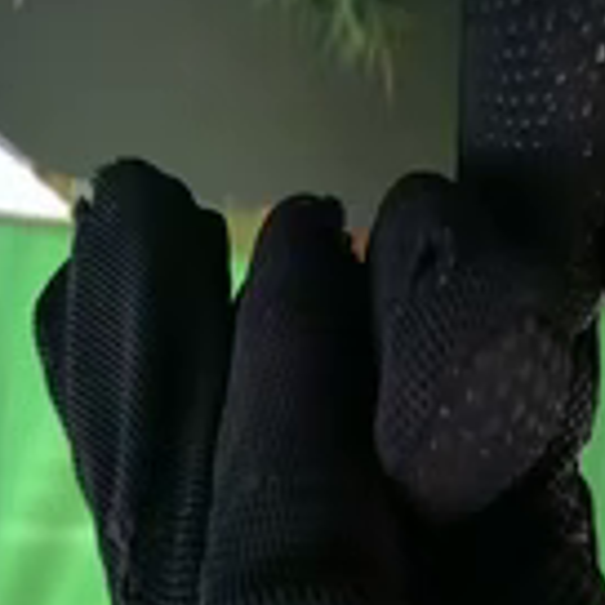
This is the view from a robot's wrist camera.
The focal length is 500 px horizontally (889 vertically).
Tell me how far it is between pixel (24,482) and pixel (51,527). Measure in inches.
I get 3.2 in.
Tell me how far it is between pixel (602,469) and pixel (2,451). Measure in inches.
I get 55.0 in.
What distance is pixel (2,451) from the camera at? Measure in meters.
Its depth is about 1.239 m.
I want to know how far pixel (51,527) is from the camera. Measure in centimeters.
Around 124.0 cm.
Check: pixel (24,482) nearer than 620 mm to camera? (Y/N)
N
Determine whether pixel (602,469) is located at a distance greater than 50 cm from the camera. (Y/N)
Y
